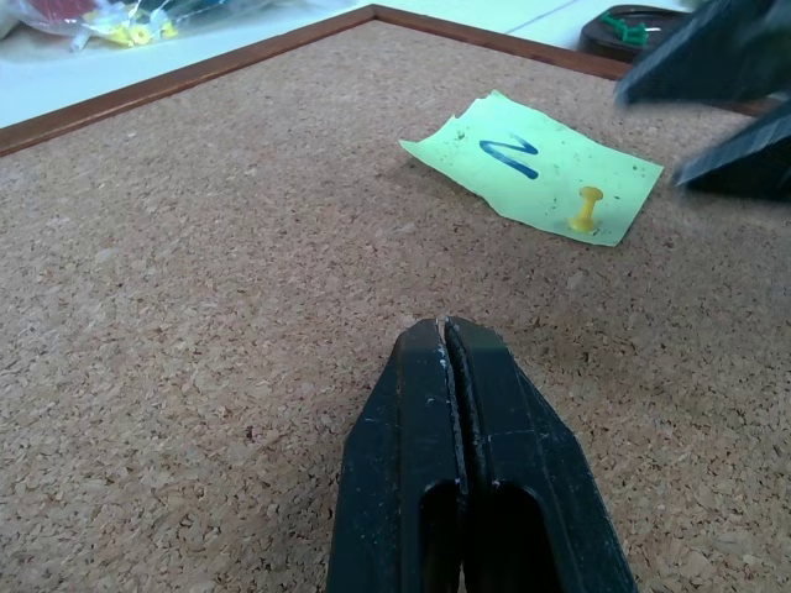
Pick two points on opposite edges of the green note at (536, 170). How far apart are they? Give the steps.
Real size ≈ 7.8 cm
Endpoints: (442, 127), (635, 216)
Apparent size = √((635 - 442)² + (216 - 127)²) = 213 px
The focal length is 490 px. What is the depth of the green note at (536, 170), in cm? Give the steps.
Depth = focal length · real size / apparent size = 490 · 7.8 / 213 = 17.9 cm
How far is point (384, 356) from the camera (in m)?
0.11
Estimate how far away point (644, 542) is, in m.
0.09
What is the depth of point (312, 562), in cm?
8.2
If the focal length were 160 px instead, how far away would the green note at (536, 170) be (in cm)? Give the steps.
Depth = focal length · real size / apparent size = 160 · 7.8 / 213 = 5.9 cm
